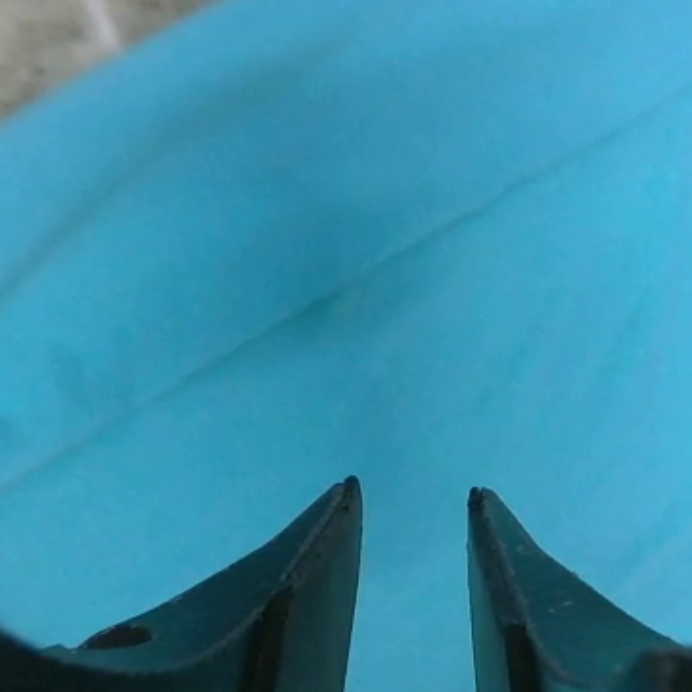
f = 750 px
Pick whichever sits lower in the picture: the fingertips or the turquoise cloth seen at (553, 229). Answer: The fingertips
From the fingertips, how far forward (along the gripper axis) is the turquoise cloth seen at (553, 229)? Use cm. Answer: ~12.9 cm
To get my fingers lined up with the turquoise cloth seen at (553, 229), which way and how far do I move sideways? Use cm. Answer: Right 4.2 cm
